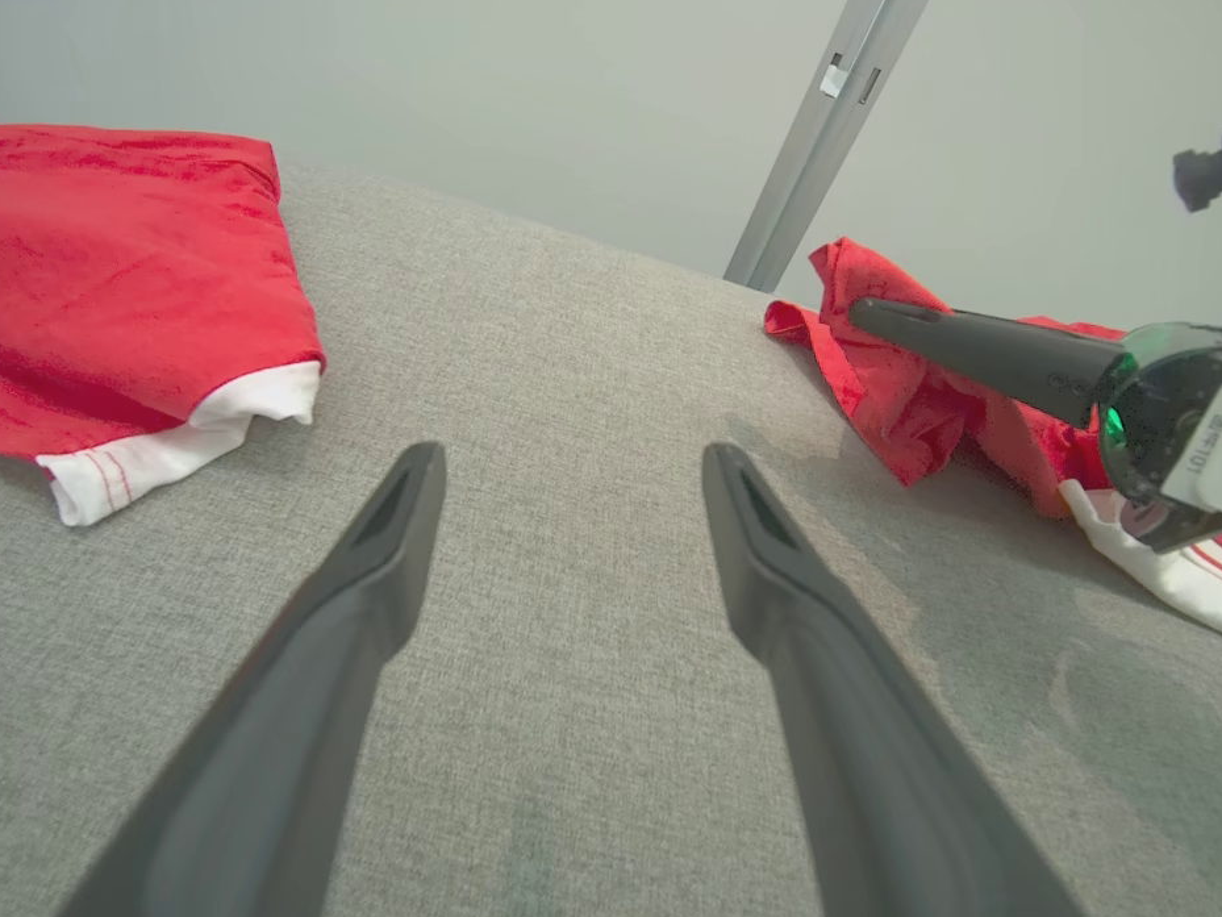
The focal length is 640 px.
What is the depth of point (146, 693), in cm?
15.8
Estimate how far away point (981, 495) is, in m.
0.30
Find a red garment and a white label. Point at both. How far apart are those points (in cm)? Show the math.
Red garment: at (913, 404), depth ≈ 27.9 cm
White label: at (1188, 470), depth ≈ 15.9 cm
Difference in the image plane ≈ 2.2 cm
Depth difference = 27.9 - 15.9 = 12.0 cm
Distance = √(difference in the image plane² + depth difference²) = √(2.2² + 12.0²) = 12.2 cm
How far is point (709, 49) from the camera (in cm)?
64.2
